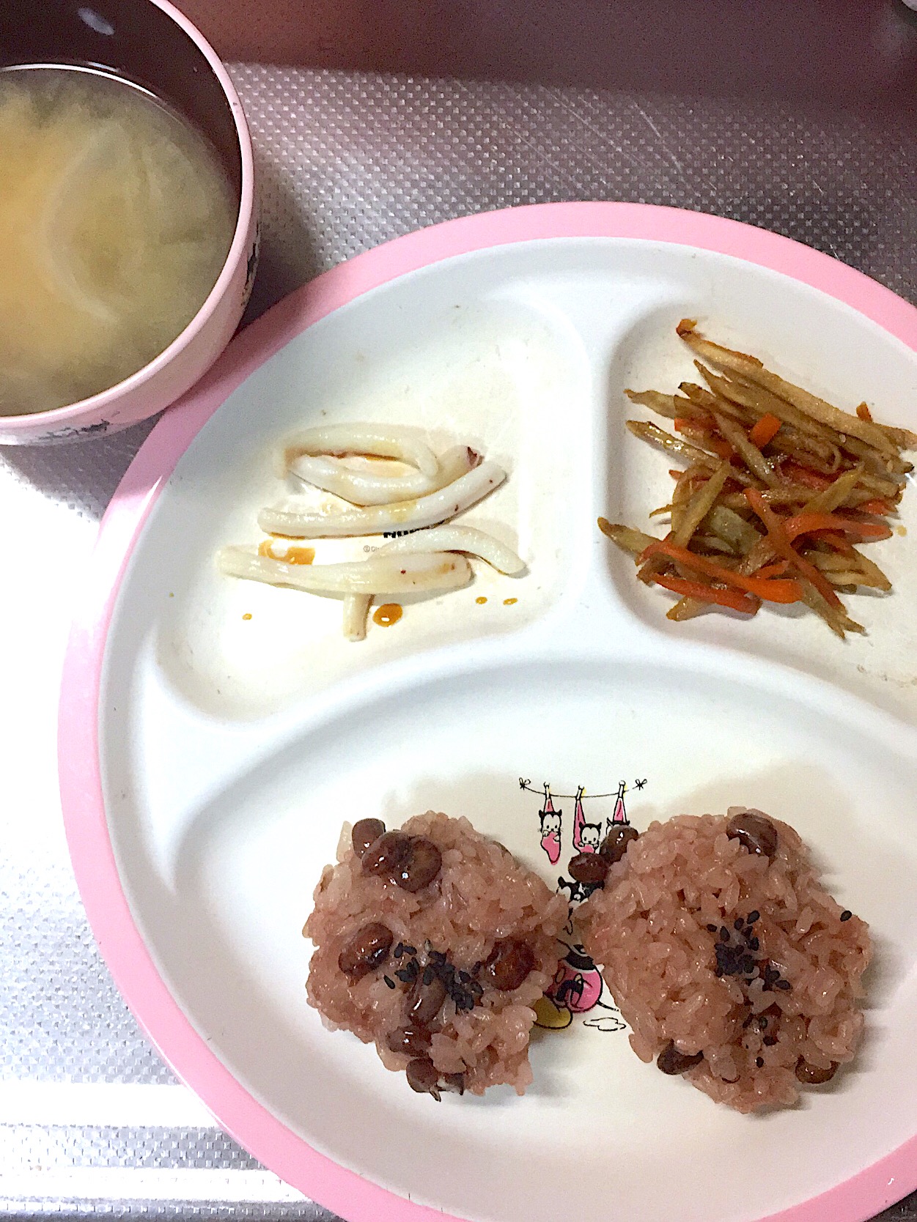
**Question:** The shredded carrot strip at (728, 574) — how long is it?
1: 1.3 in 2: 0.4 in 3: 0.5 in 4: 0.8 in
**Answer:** 1

